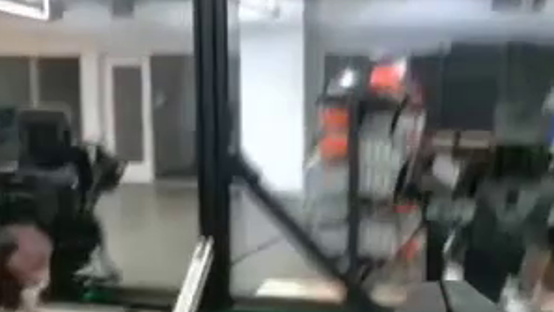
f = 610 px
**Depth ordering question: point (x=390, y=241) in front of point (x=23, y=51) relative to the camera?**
Yes

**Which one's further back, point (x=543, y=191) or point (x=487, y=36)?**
Point (x=487, y=36)

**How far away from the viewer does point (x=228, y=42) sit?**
2.8 ft

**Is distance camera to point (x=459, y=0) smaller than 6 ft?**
No

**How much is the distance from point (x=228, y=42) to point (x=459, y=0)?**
10.8 ft

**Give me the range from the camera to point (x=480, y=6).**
12.3 ft

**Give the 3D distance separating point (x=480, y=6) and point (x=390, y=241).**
5.7 ft

